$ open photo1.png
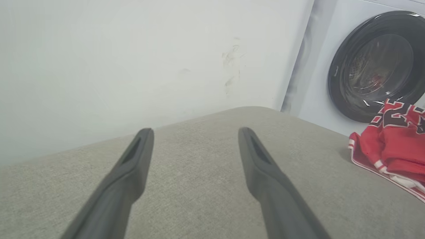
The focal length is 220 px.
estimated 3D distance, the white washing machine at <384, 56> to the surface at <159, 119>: 103.9 cm
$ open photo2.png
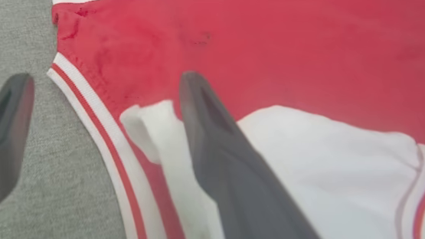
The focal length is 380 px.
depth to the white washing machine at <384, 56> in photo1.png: 96.7 cm
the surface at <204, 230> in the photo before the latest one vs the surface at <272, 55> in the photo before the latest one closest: the surface at <204, 230> in the photo before the latest one
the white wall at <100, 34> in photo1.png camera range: 39.8 cm
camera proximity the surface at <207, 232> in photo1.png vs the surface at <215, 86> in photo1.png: the surface at <207, 232> in photo1.png
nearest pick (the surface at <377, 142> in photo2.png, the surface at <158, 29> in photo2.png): the surface at <377, 142> in photo2.png
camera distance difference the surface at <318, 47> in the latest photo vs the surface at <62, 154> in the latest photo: 8.3 cm
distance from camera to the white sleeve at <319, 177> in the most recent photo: 18.2 cm
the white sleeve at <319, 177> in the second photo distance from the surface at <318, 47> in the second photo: 10.5 cm
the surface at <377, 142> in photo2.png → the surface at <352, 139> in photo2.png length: 1.1 cm
